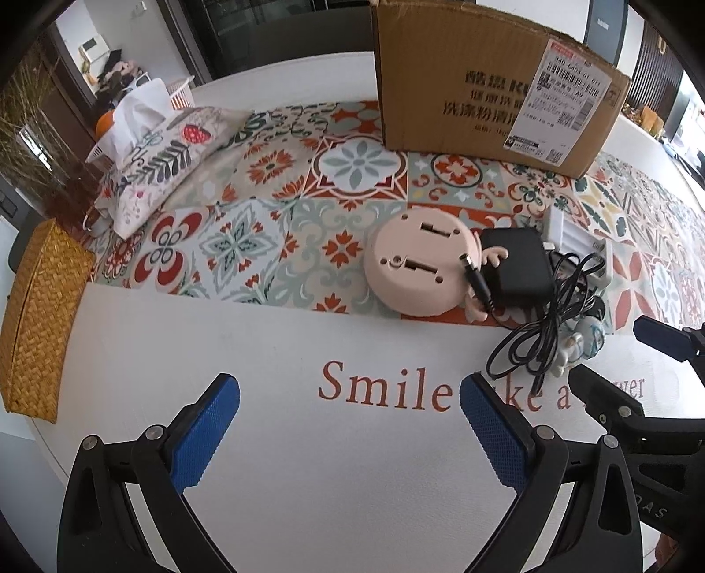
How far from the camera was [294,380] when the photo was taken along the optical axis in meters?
0.17

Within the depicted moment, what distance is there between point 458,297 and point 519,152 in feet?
0.61

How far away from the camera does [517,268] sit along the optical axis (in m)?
0.14

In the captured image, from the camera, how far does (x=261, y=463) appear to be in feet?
0.48

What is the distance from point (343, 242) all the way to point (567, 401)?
203 millimetres

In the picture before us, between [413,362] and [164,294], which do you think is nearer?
[413,362]

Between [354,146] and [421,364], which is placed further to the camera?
[354,146]

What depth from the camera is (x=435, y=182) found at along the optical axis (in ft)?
0.70

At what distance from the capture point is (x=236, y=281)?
199mm

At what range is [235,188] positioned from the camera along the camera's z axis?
24.4 centimetres

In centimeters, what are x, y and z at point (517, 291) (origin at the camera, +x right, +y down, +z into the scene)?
(10.2, -0.5, 14.2)

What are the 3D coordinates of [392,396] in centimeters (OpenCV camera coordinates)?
(2.6, 5.7, 15.4)

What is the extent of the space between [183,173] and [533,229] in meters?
0.35

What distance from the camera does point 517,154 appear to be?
0.20 meters

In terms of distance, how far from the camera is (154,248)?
0.760ft

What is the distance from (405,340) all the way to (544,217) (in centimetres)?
16.3

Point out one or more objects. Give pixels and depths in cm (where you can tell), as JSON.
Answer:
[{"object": "pink round toy", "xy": [412, 269], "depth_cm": 15.1}, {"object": "patterned tissue cover", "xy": [172, 154], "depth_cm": 23.1}, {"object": "woven wicker box", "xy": [40, 322]}, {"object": "white battery charger", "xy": [573, 238], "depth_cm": 16.8}, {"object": "small white-and-blue figurine keychain", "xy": [577, 342], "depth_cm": 12.5}, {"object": "black power adapter", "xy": [516, 260], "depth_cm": 14.5}]
